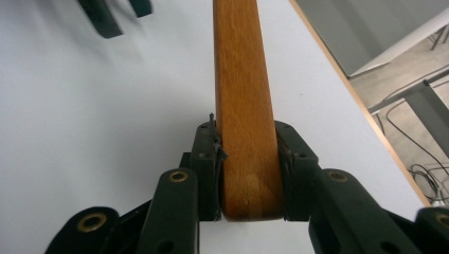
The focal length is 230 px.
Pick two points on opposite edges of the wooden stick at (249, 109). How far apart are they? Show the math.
True size ~ 2.2 cm
Edges: (217, 111), (271, 108)
Apparent size = sqrt((271 - 217)**2 + (111 - 108)**2) = 54 px
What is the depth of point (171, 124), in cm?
24.7
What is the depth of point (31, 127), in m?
0.191
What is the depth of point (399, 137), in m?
1.797
